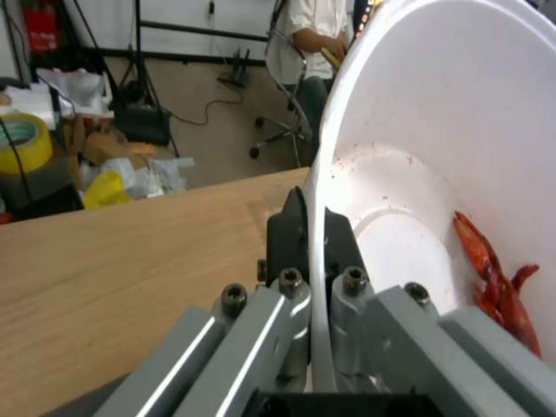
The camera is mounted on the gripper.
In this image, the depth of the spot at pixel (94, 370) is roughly 15 inches.
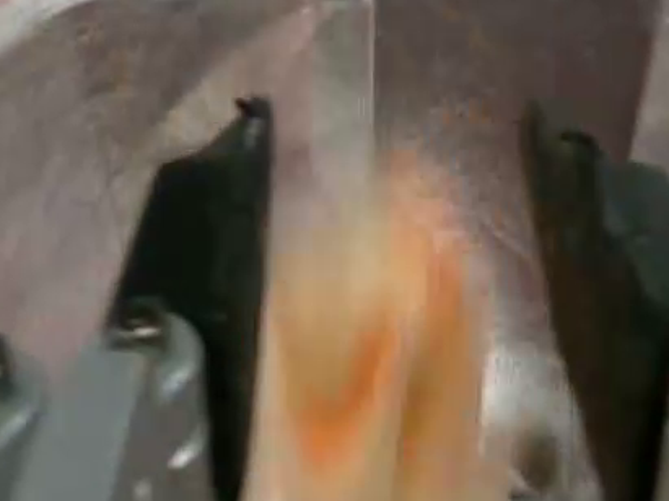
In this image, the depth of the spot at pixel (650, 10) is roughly 10 inches.
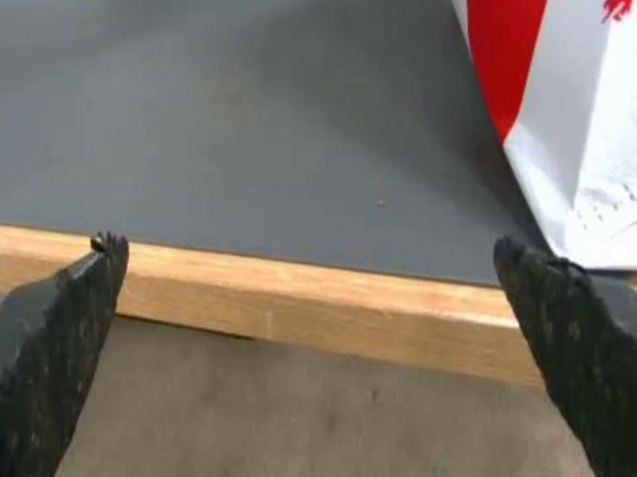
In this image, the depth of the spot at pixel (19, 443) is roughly 3 inches.
